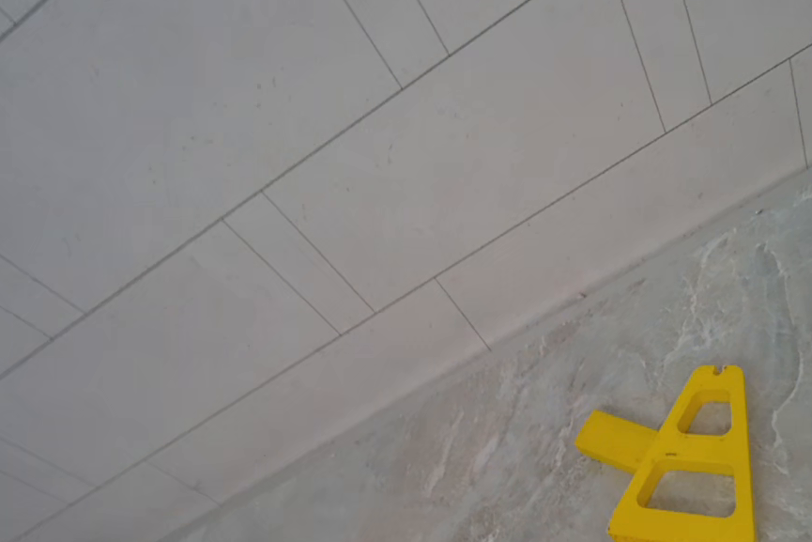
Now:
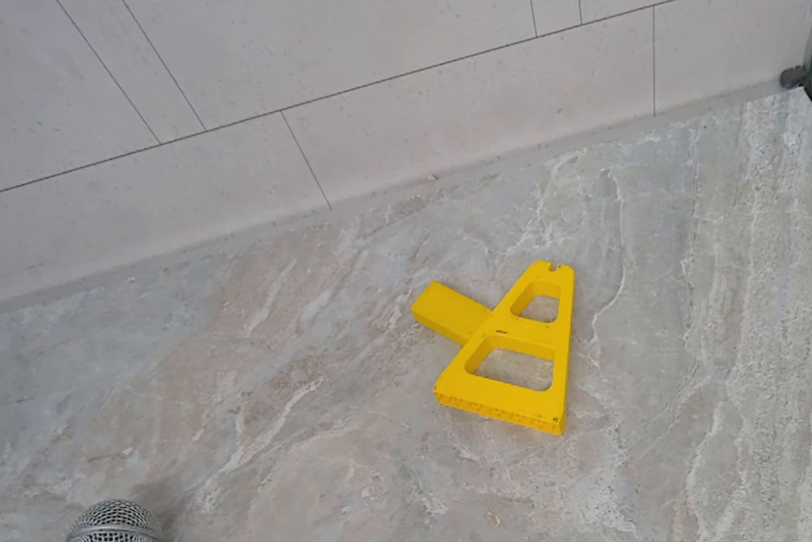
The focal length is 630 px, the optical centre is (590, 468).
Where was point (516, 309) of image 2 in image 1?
[684, 425]
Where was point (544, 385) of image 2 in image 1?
[728, 508]
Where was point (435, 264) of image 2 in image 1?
[593, 389]
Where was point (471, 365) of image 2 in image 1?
[644, 497]
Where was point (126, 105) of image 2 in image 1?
[309, 311]
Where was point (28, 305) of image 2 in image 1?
[260, 492]
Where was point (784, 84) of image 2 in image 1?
out of view
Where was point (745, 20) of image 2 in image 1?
out of view
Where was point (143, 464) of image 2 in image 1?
out of view
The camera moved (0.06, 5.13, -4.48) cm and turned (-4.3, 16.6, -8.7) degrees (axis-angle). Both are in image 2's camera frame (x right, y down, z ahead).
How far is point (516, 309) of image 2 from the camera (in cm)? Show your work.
Same point in image 1: (684, 425)
Lens distortion: small, but non-square pixels can throw off triangulation
Depth ≈ 48.2 cm
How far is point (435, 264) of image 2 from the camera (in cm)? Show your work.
Same point in image 1: (593, 389)
Lens distortion: small, but non-square pixels can throw off triangulation
Depth ≈ 52.7 cm
